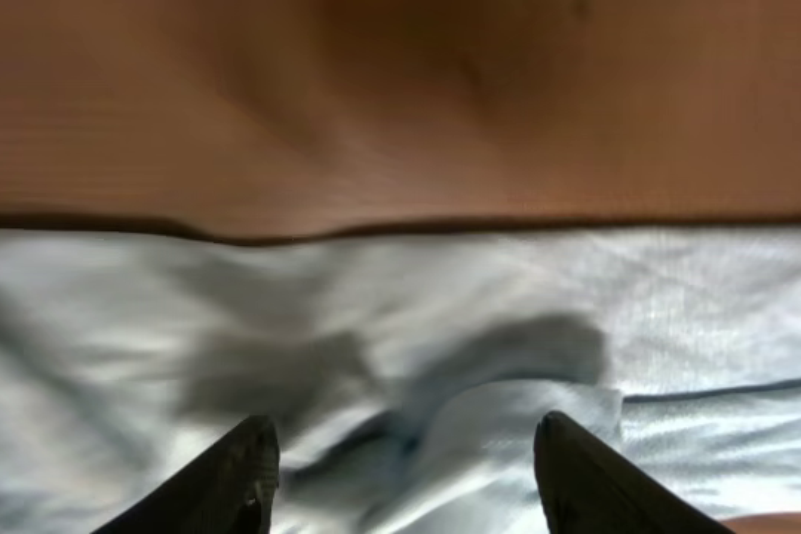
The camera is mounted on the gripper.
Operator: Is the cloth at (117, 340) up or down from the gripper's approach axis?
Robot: To aim directly at the cloth at (117, 340), the end effector must shift, in its own frame, down.
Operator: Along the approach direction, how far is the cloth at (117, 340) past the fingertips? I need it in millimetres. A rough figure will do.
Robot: Counting only the direction the gripper points, the cloth at (117, 340) is ahead of the jaw tips by 71 millimeters.
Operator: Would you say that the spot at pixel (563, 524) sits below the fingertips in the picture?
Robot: Yes.
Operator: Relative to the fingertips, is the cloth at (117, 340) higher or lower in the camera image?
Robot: The cloth at (117, 340) is higher in the camera image.
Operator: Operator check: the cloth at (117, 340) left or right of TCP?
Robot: The cloth at (117, 340) is positioned to the gripper's left.
